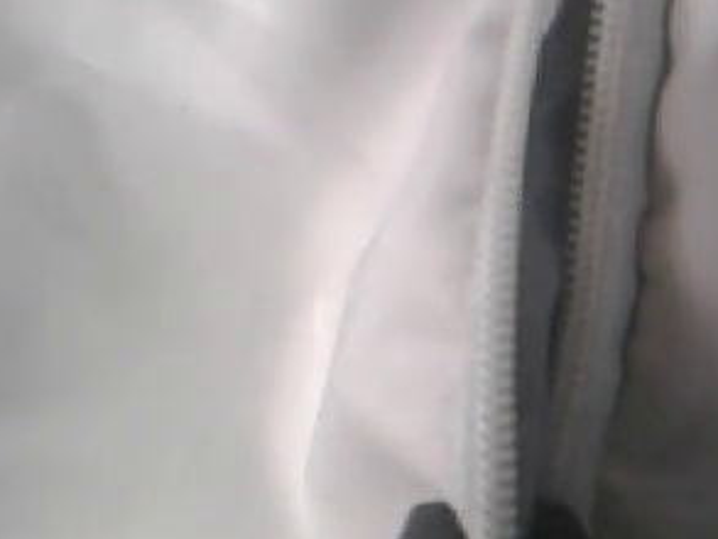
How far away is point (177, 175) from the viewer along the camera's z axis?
23.9 cm

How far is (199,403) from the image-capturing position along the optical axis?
0.224 m

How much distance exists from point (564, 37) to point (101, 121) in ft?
0.460

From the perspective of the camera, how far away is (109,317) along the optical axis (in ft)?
0.780

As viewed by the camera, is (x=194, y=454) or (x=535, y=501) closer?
(x=535, y=501)

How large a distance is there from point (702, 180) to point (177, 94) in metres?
0.135

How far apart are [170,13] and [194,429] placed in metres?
0.083

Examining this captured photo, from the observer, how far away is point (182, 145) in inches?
9.44

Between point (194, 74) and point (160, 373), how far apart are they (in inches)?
2.29

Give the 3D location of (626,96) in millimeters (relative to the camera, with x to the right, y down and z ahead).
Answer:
(28, -18, 127)

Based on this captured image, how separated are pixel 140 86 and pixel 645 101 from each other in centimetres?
14.0

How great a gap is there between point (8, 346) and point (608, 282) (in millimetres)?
150

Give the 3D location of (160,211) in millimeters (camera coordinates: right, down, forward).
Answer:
(-38, -11, 239)

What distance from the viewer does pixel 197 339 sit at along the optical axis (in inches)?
9.01

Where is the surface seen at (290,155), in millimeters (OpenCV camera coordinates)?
(-13, -21, 227)

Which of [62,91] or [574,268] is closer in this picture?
[574,268]

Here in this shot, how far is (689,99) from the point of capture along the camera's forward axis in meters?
0.130

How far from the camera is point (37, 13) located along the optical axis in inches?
10.30

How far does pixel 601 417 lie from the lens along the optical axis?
12.6cm

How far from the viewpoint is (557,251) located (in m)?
0.126

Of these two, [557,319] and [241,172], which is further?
[241,172]
